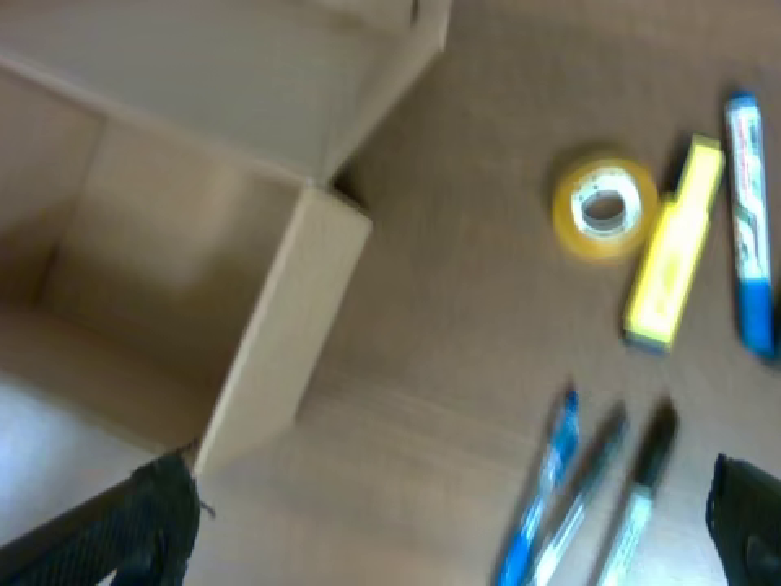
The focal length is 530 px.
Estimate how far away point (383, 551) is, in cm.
31.8
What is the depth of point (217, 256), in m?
0.330
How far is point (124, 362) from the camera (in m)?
0.313
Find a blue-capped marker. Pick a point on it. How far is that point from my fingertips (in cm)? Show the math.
Where the fingertips would meet: at (456, 485), depth ≈ 9.5 cm
Blue-capped marker: at (742, 108), depth ≈ 28.7 cm
Ahead = object depth − fingertip depth = 28.7 − 9.5 = 19.2 cm
Right of the fingertips ≈ 15.7 cm
Down from the fingertips ≈ -13.5 cm
Total distance = √(ahead² + right² + down²) = √(19.2² + 15.7² + (-13.5)²) = 28.2 cm
